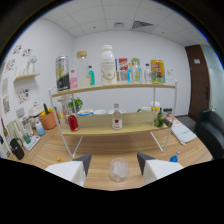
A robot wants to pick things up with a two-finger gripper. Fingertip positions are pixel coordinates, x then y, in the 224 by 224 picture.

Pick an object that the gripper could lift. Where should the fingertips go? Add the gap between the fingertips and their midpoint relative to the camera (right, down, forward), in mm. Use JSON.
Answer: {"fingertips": [[57, 165], [65, 161]], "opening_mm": 42, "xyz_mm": [-209, 210, 268]}

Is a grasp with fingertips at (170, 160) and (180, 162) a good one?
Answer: No

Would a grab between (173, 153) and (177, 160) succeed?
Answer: Yes

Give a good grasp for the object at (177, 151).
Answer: [[172, 154], [179, 158]]

